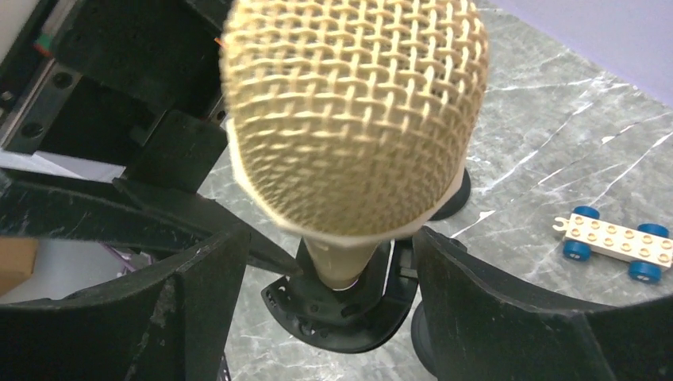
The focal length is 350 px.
> Say the depth of point (x=12, y=185). I need it in inches. Roughly is fine.
4
> Camera distance of point (x=233, y=236) (inches)? Roughly is fine.
5
> Determine the distance from point (x=344, y=322) to point (x=233, y=236). I need it in inches. Roughly is fine.
3
> Tell me the distance from the viewpoint to point (x=445, y=214). I need it in inches. Roughly is fine.
19
> How much further away from here is point (x=344, y=322) than point (x=136, y=355) (inches)? Roughly is fine.
4
> Now determine: point (x=90, y=211) or point (x=448, y=259), which is farther from the camera?
point (x=90, y=211)
> Say how far point (x=136, y=355) is from point (x=448, y=259). I need it in inches. Roughly is fine.
3
